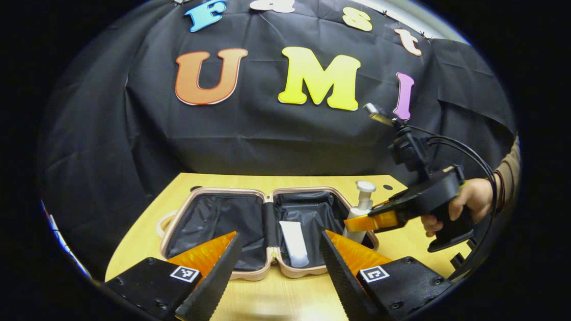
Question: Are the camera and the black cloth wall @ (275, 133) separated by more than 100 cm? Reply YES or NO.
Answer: NO.

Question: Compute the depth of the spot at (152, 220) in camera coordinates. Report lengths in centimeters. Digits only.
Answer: 29.9

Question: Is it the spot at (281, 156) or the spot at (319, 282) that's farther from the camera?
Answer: spot at (281, 156)

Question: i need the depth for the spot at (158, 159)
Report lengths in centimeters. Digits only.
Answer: 56.5

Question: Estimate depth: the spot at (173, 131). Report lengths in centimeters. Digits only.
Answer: 53.5

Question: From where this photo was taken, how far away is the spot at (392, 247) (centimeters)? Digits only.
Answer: 31.0

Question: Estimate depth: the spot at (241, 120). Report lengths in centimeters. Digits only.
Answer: 57.5

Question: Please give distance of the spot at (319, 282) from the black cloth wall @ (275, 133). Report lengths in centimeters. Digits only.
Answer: 55.2

